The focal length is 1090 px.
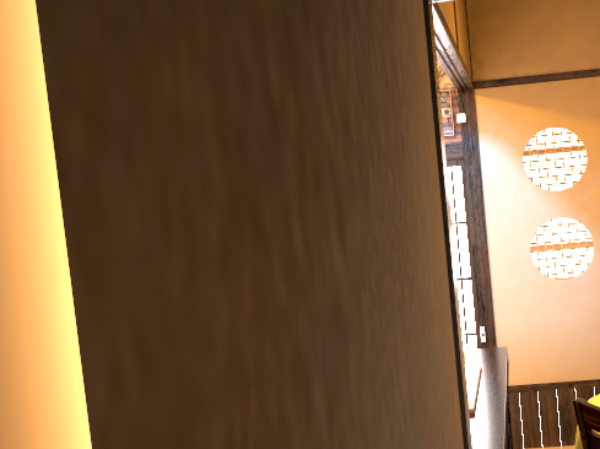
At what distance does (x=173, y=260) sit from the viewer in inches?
28.2

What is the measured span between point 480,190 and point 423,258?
4.76 metres

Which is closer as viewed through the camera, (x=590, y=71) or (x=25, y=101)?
(x=25, y=101)

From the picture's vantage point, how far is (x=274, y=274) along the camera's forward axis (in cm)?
100

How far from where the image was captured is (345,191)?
1.45 meters

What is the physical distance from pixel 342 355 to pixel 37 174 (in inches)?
27.1

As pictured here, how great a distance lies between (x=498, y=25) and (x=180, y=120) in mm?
6622

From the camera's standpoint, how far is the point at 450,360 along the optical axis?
3.11m

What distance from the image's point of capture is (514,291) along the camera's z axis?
7.18 m

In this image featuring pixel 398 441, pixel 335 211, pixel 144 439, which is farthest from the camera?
pixel 398 441

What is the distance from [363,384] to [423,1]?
2056 mm

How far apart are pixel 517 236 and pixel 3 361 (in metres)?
6.75

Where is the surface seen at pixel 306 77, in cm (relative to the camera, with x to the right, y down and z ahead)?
(1, -17, 125)

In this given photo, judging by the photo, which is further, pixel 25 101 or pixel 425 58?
pixel 425 58

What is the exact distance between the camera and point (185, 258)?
74cm

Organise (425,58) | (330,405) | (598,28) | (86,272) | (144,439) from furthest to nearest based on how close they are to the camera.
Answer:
(598,28) > (425,58) > (330,405) > (144,439) > (86,272)

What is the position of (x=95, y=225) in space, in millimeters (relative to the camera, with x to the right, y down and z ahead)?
(-108, 1, 594)

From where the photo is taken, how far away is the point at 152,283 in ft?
2.21

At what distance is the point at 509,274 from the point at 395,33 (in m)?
5.04

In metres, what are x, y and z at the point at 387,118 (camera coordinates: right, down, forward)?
(0.16, -0.20, 2.03)

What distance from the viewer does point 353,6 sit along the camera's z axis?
171 cm

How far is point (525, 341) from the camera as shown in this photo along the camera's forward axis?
719 centimetres

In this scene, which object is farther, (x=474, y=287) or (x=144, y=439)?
(x=474, y=287)
